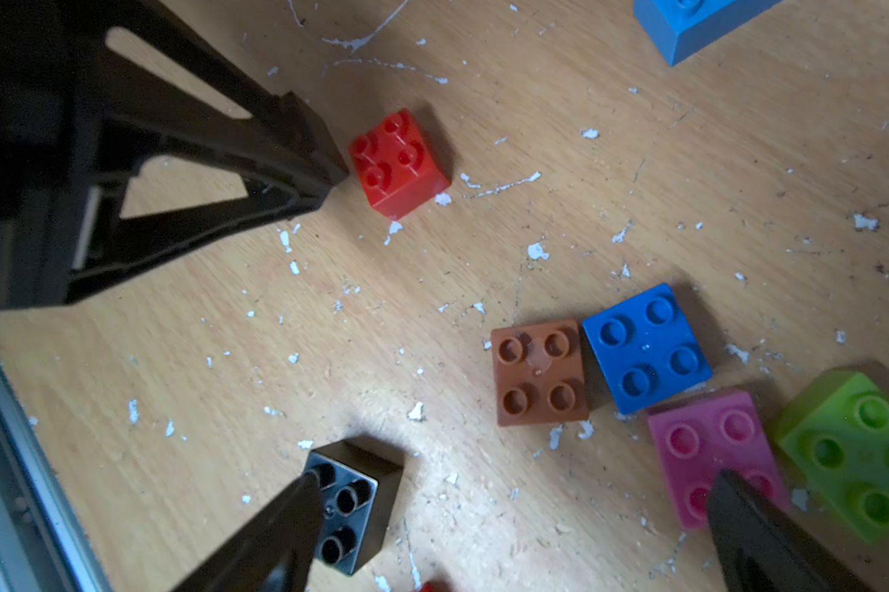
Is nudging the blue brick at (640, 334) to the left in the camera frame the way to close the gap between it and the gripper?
Yes.
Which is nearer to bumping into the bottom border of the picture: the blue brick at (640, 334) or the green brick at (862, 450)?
The green brick.
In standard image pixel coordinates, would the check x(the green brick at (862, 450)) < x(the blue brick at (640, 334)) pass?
No.
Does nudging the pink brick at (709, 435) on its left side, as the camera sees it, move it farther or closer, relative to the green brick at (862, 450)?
Closer.
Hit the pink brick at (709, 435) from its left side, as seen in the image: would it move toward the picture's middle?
No.
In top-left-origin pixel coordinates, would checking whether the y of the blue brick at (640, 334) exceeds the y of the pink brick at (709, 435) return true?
No.
